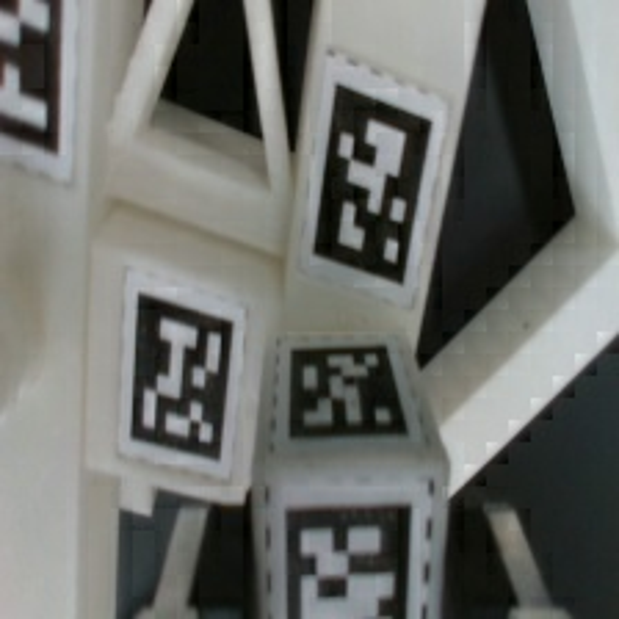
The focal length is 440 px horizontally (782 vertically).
Depth to the point at <200, 87>, please.
It's about 0.170 meters away.
Quick one: the point at <125, 194> or the point at <573, 313>, which is farther out from the camera?
The point at <573, 313>.
distance camera the point at <75, 548>
About 0.106 meters.
Depth of the point at <56, 335> from the viewer?
I'd say 0.094 meters.
From the camera, how far is the point at <92, 341>?
It's about 0.096 meters away.
What's the distance from my viewpoint to the point at <227, 357>?
Roughly 0.099 meters.
Using depth, how far is the point at <92, 341> from the point at <125, 194>?
roughly 0.019 meters
